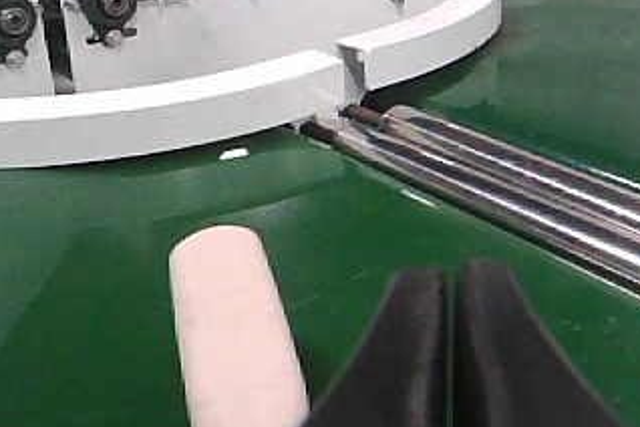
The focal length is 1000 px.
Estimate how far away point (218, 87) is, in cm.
65.3
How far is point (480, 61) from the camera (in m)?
0.834
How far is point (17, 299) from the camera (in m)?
0.487
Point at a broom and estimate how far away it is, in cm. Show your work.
Location: (236, 355)
Endpoints: (182, 371), (294, 343)
Size in the image = sqrt((294 - 182)^2 + (371 - 343)^2) = 115 px
Actual size ≈ 3.8 cm
Depth = focal length * actual size / size in the image = 1000 * 3.8 / 115 = 33.0 cm
